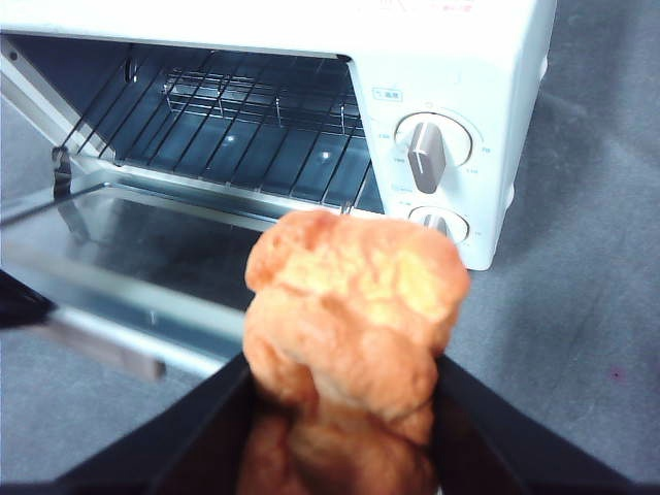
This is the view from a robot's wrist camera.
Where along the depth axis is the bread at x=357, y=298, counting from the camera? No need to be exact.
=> 0.10 m
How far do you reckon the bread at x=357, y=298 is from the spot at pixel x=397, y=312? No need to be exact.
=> 0.01 m
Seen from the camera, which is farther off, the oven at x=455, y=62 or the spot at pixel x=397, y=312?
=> the oven at x=455, y=62
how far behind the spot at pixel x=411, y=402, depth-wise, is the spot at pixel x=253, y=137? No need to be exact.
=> 0.36 m
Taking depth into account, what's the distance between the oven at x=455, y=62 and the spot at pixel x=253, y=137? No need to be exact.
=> 0.31 m
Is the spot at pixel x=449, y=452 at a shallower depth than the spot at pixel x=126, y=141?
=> yep
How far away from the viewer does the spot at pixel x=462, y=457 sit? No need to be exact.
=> 0.09 m
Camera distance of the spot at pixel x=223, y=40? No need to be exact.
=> 0.21 m
